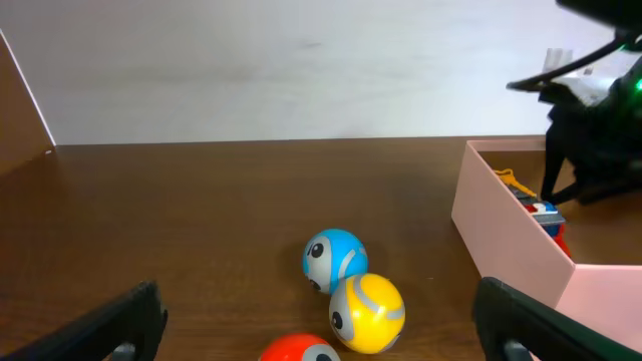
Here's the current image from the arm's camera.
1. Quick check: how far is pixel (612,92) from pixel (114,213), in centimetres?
roughly 55.6 centimeters
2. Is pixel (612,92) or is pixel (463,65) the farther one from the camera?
pixel (463,65)
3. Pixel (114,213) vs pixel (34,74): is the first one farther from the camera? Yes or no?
no
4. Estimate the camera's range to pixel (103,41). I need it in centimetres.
roughly 55.0 centimeters
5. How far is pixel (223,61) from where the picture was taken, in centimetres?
roughly 56.2 centimeters
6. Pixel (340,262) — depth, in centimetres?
roughly 27.6 centimeters
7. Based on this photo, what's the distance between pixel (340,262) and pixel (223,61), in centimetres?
roughly 43.9 centimeters
